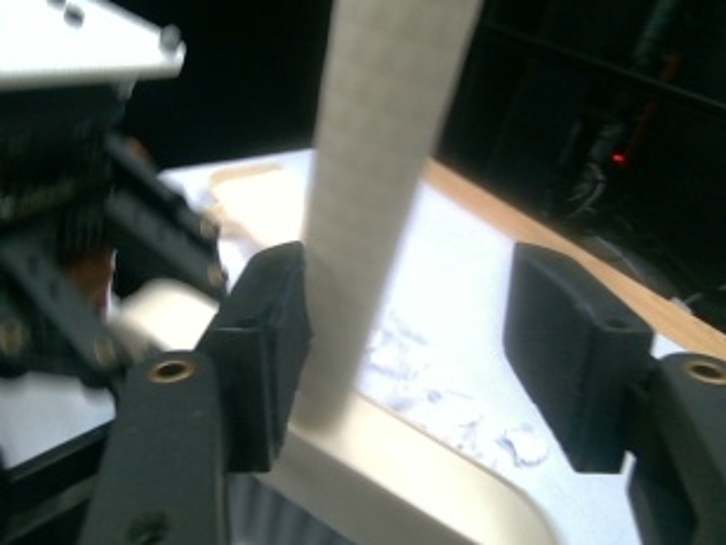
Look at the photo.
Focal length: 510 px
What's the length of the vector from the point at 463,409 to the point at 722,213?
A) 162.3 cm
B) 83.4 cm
A)
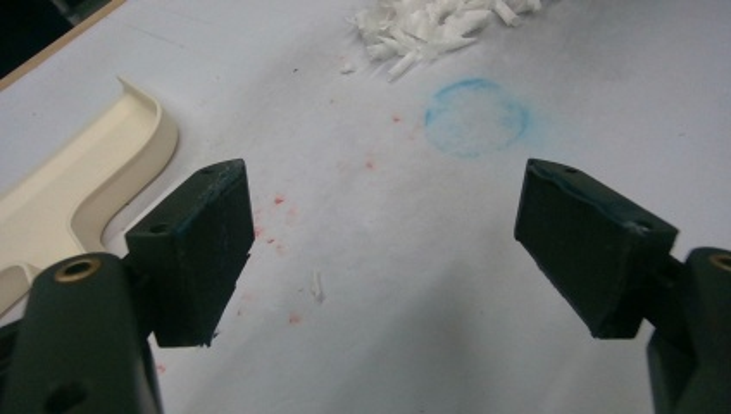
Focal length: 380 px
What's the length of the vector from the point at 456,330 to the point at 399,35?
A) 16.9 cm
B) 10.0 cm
A)
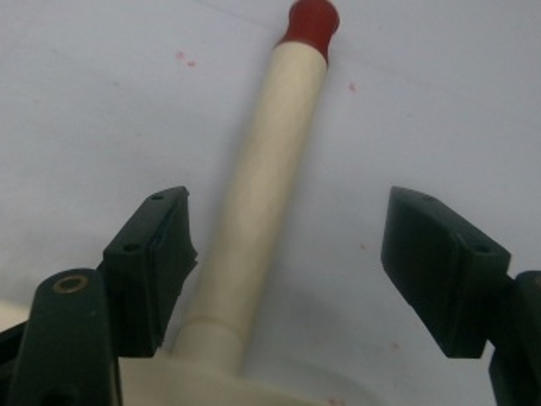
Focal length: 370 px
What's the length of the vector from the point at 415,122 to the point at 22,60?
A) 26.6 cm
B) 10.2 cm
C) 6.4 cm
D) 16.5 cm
D)
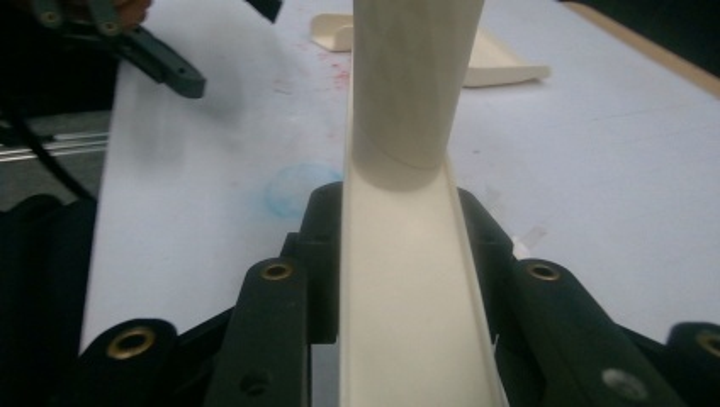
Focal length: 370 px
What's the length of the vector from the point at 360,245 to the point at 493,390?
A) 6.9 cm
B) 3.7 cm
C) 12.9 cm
B)
